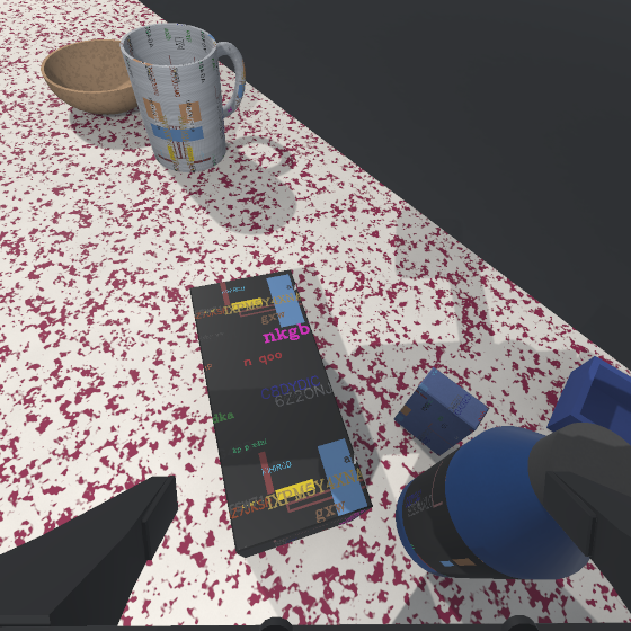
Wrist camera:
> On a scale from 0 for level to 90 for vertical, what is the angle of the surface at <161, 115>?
about 89 degrees
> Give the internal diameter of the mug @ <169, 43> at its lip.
about 6.9 centimeters
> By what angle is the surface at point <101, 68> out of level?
about 47 degrees
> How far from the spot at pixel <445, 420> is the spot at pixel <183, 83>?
about 31.0 centimeters
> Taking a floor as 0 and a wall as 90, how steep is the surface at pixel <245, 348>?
about 0 degrees
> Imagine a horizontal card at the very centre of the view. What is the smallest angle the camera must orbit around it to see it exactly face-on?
about 33 degrees
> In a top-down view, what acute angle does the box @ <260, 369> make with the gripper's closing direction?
about 73 degrees
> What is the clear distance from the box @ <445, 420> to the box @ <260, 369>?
about 4.7 centimeters
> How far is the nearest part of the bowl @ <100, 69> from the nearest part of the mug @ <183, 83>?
about 2.9 centimeters
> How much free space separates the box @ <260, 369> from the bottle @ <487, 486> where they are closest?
about 2.6 centimeters
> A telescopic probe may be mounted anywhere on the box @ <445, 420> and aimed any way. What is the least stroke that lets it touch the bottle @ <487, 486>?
about 1.0 centimeters
